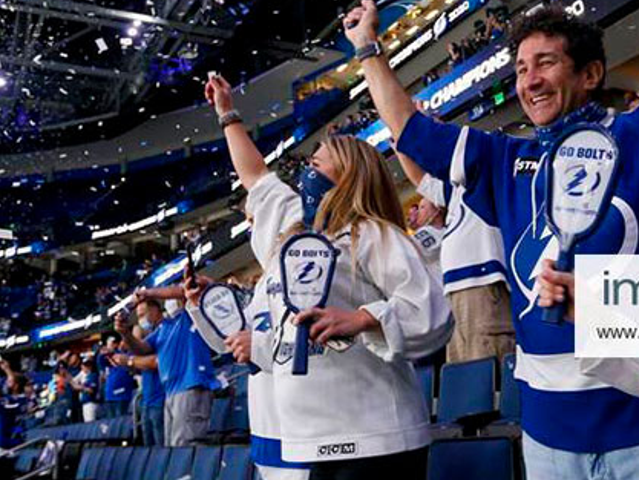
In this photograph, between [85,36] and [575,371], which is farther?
[85,36]

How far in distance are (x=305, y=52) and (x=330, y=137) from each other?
51.2 ft

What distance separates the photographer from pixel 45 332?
2958cm

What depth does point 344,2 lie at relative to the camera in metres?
16.1

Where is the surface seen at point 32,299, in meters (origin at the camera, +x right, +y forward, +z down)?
(-11.38, 30.90, 2.23)

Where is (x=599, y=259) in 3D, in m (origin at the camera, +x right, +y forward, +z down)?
(0.45, 1.08, 0.03)

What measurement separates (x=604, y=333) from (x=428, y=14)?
14020mm

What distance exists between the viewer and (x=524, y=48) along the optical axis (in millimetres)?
1375

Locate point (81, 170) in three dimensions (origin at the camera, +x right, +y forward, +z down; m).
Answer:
(-9.12, 28.94, -2.85)

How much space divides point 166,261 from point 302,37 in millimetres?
10901

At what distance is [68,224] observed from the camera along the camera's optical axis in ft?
99.4

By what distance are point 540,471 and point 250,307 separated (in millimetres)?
1331

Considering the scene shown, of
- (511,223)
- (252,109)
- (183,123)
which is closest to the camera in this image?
(511,223)

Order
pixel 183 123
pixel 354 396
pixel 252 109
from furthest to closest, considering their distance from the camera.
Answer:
pixel 183 123 → pixel 252 109 → pixel 354 396

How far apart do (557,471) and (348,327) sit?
0.58 metres

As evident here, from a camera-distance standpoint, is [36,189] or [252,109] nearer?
[252,109]

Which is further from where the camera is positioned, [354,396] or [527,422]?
[354,396]

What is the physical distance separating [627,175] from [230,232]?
18.1 metres

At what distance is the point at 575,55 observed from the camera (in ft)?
4.44

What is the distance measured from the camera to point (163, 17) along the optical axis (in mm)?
13573

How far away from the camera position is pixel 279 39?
56.0 ft

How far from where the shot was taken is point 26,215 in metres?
30.1

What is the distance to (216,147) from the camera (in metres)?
25.9
